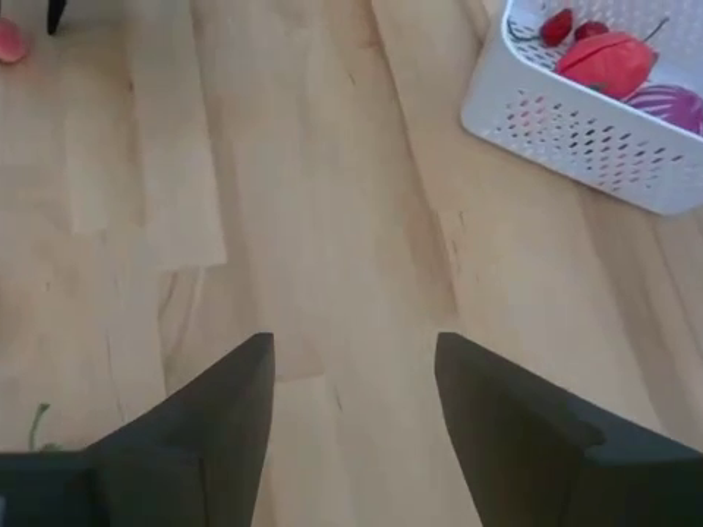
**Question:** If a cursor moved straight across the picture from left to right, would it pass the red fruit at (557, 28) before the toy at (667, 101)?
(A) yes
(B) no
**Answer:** A

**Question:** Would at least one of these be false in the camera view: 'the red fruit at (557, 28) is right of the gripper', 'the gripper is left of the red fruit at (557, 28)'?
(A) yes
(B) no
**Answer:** B

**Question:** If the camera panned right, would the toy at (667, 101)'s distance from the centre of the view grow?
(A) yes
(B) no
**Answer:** B

